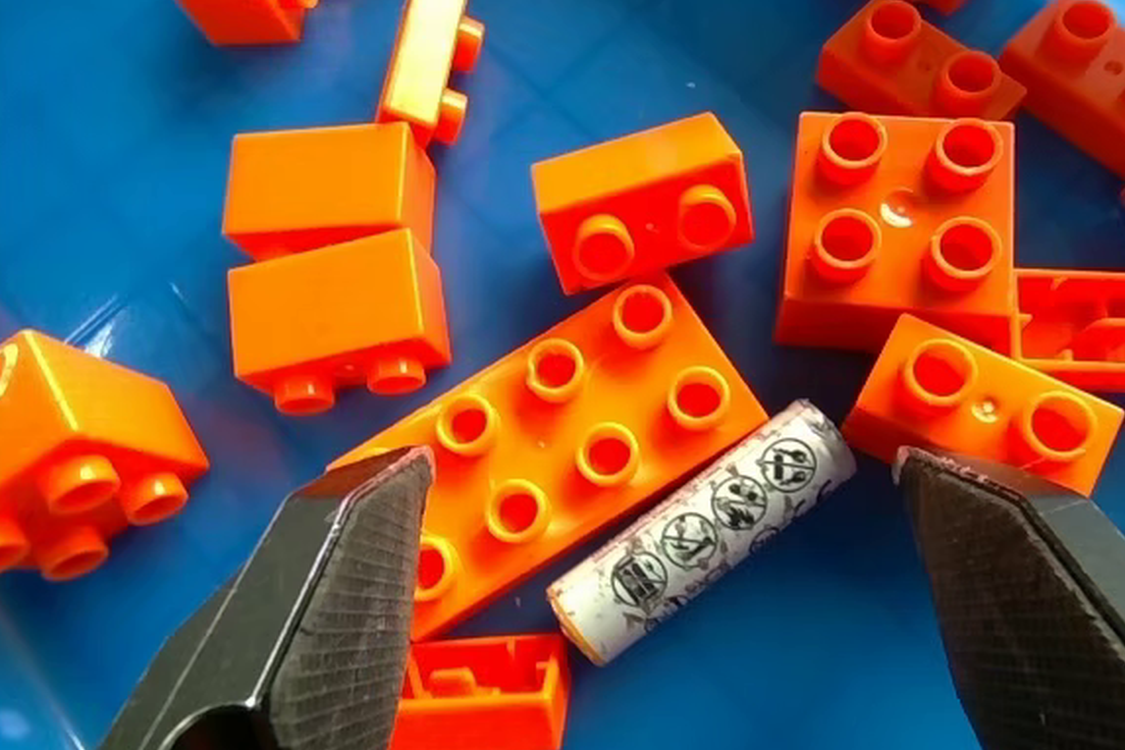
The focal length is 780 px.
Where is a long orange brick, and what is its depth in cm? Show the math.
Position in the image: (556, 452)
Opposite edges: (490, 365), (596, 533)
Span in the image = √((596 − 490)² + (533 − 365)²) = 199 px
Physical span ≈ 3.1 cm
Distance from the camera = focal length × physical span / span in the image = 780 × 3.1 / 199 = 12.2 cm
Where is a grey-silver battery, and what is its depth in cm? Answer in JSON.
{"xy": [701, 531], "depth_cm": 10.8}
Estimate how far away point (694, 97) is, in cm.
13.9
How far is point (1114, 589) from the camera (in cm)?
6.4
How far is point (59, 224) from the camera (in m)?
0.147
